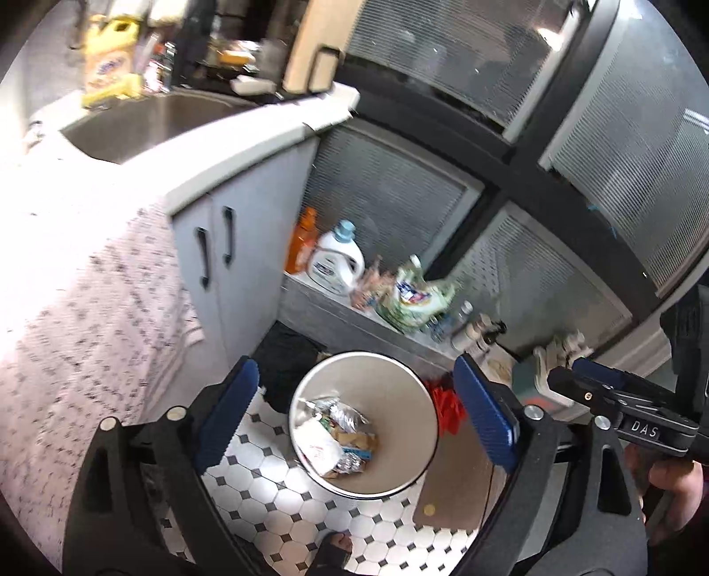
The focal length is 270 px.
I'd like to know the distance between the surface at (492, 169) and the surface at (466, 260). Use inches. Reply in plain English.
The surface at (492, 169) and the surface at (466, 260) sit about 12.3 in from each other.

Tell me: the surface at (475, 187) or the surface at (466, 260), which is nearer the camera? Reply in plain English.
In the comparison between the surface at (475, 187) and the surface at (466, 260), the closer to the camera is the surface at (475, 187).

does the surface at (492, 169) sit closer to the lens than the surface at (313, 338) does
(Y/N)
Y

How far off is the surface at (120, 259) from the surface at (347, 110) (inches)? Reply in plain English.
Measured point to point, the surface at (347, 110) and the surface at (120, 259) are 23.4 in apart.

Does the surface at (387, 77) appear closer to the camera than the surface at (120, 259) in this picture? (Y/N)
N

